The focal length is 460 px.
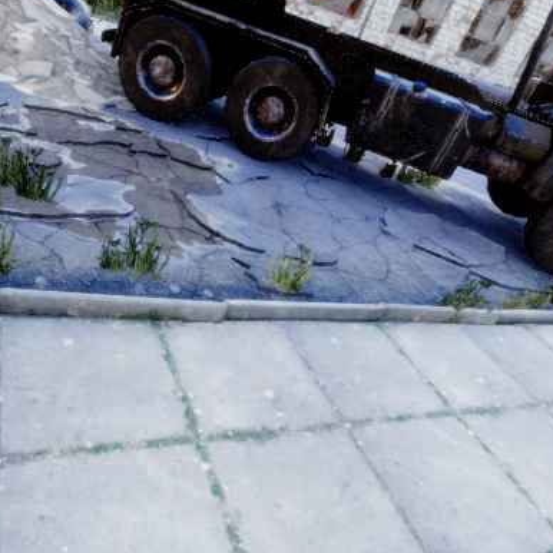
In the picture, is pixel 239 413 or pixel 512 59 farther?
pixel 512 59

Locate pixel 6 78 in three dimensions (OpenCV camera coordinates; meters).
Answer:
(-3.63, -2.64, 5.94)

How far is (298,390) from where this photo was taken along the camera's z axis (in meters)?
3.00

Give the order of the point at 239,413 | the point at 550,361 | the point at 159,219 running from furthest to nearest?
the point at 550,361
the point at 159,219
the point at 239,413

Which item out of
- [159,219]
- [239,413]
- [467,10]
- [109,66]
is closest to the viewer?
[239,413]

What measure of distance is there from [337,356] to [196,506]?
1741mm

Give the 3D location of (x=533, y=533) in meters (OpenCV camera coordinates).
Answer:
(1.44, 1.48, 2.73)

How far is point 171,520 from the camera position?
1.91 metres

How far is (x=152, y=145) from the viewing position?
5.78 m

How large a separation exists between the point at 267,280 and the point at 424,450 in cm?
170

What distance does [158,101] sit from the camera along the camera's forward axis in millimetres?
6498

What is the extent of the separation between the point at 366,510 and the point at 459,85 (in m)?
5.85

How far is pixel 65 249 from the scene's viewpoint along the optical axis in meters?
3.33

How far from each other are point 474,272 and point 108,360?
4.76m

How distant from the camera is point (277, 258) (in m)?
4.48

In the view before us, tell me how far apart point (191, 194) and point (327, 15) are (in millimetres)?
19863

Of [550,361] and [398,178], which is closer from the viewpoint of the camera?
[550,361]

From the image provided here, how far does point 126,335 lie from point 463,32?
2730 centimetres

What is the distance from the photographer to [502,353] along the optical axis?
4.49m

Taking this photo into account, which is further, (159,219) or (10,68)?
(10,68)

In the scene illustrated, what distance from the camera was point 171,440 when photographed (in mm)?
2272

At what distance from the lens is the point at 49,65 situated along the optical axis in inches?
253

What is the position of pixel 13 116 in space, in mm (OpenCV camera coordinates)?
(-2993, -1803, 5009)
